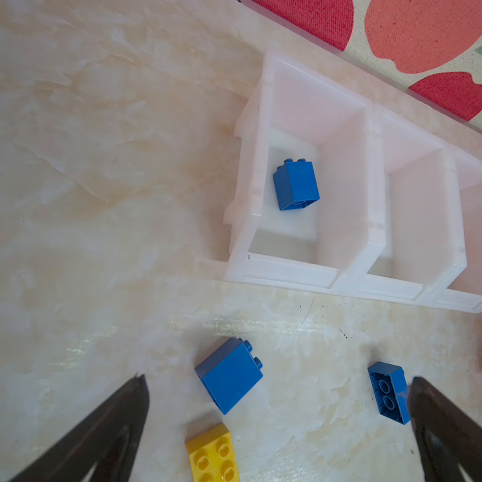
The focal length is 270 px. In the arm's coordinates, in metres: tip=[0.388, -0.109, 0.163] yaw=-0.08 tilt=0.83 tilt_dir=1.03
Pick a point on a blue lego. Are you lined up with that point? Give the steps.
Blue lego: at (230, 370)
Where the gripper would land if it went straight down: (194, 346)
Gap right in the picture: about 0.022 m
Gap up in the picture: about -0.015 m
Picture right, in the arm's axes = (cos(yaw), sin(yaw)) = (cos(-0.08), sin(-0.08)) = (0.997, -0.080)
Picture up, in the arm's axes = (-sin(yaw), cos(yaw)) = (0.080, 0.997)
Move = gap right * picture right + gap up * picture up = 0.022 * (0.997, -0.080) + (-0.015) * (0.080, 0.997) = (0.021, -0.017) m
Goal = tip + move = (0.388, -0.109) + (0.021, -0.017) = (0.409, -0.126) m
Distance to move = sqrt(0.021^2 + (-0.017)^2) = 0.027 m
Lined up (within 0.02 m)? 0.027 >= 0.02, so no
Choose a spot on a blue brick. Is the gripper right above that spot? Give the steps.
Blue brick: at (388, 378)
Where the gripper would land if it went straight down: (194, 346)
Gap right in the picture: about 0.202 m
Gap up in the picture: about -0.040 m
Picture right, in the arm's axes = (cos(yaw), sin(yaw)) = (cos(-0.08), sin(-0.08)) = (0.997, -0.080)
Picture up, in the arm's axes = (-sin(yaw), cos(yaw)) = (0.080, 0.997)
Move = gap right * picture right + gap up * picture up = 0.202 * (0.997, -0.080) + (-0.040) * (0.080, 0.997) = (0.198, -0.056) m
Goal = tip + move = (0.388, -0.109) + (0.198, -0.056) = (0.586, -0.165) m
Distance to move = sqrt(0.198^2 + (-0.056)^2) = 0.206 m
Lined up (within 0.02 m)? 0.206 >= 0.02, so no
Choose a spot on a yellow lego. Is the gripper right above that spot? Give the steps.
Yellow lego: at (211, 452)
Where the gripper would land if it went straight down: (194, 346)
Gap right in the picture: about 0.015 m
Gap up in the picture: about -0.070 m
Picture right, in the arm's axes = (cos(yaw), sin(yaw)) = (cos(-0.08), sin(-0.08)) = (0.997, -0.080)
Picture up, in the arm's axes = (-sin(yaw), cos(yaw)) = (0.080, 0.997)
Move = gap right * picture right + gap up * picture up = 0.015 * (0.997, -0.080) + (-0.070) * (0.080, 0.997) = (0.009, -0.071) m
Goal = tip + move = (0.388, -0.109) + (0.009, -0.071) = (0.397, -0.180) m
Distance to move = sqrt(0.009^2 + (-0.071)^2) = 0.072 m
Lined up (within 0.02 m)? 0.072 >= 0.02, so no
